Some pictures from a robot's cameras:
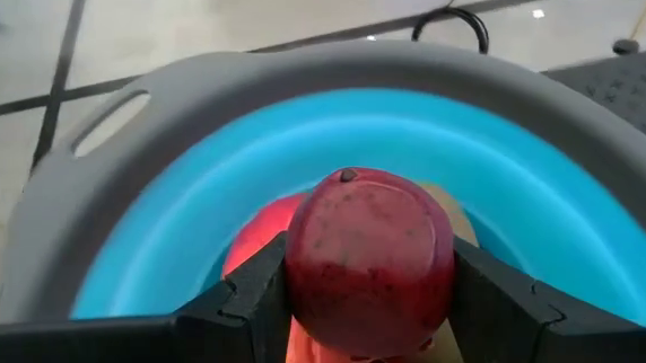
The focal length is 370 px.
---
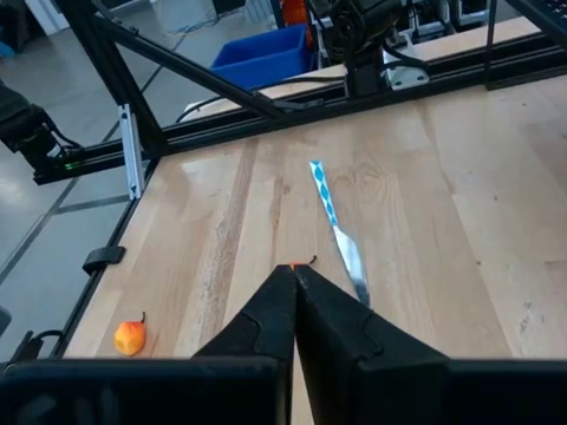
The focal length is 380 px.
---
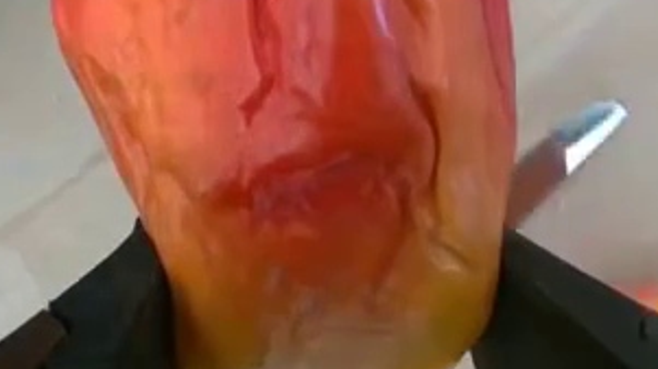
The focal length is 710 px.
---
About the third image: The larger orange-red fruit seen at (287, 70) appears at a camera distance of 76 mm.
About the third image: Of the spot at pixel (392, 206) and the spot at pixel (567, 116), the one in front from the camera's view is the spot at pixel (392, 206).
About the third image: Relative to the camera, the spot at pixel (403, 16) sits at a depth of 76 mm.
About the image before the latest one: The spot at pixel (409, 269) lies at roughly 357 mm from the camera.
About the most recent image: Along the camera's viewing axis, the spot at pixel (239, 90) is 78 mm out.
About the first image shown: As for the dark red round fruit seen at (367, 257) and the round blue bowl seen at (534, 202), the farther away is the round blue bowl.
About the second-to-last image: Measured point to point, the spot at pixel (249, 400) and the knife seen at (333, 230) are 387 mm apart.
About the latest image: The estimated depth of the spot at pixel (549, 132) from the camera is 250 mm.
